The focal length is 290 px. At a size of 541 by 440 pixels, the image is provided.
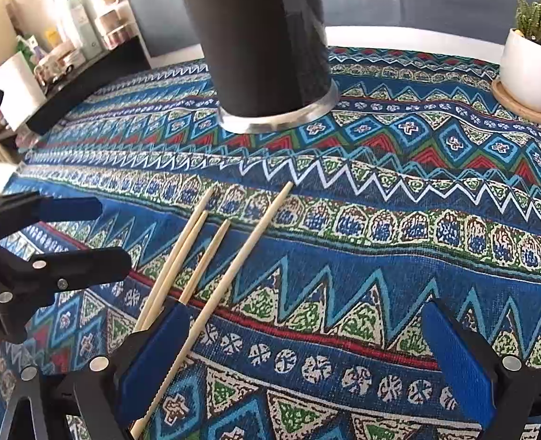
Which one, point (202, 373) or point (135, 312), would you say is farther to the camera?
point (135, 312)

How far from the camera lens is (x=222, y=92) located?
8.92 inches

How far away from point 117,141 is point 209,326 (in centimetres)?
26.8

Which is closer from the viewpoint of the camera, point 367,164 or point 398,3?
point 367,164

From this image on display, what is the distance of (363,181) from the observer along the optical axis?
0.169 metres

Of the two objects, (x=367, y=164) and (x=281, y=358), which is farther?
(x=367, y=164)

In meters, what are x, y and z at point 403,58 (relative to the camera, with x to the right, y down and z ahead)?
(0.153, -0.194, 0.280)

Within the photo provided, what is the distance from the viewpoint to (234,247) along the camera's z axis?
0.161 m

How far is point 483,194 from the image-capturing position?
5.55 inches

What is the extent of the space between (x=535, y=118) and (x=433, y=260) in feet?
0.653

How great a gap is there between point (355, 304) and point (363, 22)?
17.77 inches

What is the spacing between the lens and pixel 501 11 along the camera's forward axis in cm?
23.5

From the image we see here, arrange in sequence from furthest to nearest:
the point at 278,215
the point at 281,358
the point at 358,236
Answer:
1. the point at 278,215
2. the point at 358,236
3. the point at 281,358

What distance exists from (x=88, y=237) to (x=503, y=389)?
0.865 ft

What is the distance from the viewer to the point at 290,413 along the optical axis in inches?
3.92

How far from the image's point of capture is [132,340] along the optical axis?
81 mm

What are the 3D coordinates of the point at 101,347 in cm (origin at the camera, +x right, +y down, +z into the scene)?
(-10.2, 7.4, 13.8)

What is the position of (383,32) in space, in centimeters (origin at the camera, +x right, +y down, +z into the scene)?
(17.2, -30.1, 36.5)

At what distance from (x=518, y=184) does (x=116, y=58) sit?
765 millimetres

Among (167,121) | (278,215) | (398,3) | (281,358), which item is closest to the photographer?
(281,358)

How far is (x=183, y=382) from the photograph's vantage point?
11.8 centimetres

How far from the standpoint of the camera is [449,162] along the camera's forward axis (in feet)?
0.541

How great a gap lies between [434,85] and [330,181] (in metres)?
0.174
